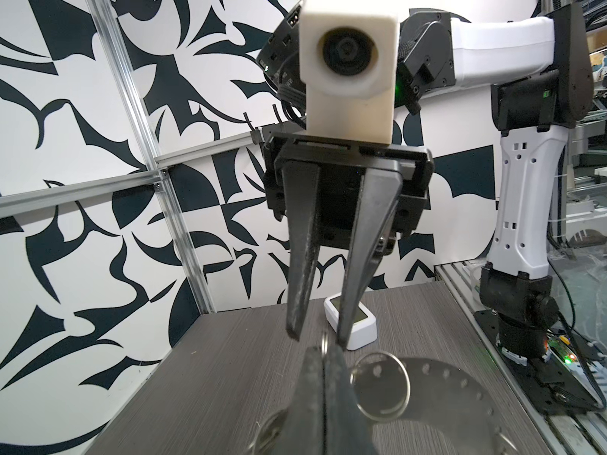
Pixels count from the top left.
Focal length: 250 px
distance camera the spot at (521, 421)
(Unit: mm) The spot at (521, 421) sits about 325 mm away.
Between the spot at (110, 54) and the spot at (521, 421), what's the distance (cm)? The distance is about 107.7 cm.
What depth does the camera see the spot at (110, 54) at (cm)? It's roughly 67.3 cm from the lens.
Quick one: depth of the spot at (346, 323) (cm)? Roughly 10.5 cm.
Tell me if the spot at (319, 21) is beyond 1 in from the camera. Yes
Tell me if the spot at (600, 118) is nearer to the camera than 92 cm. Yes
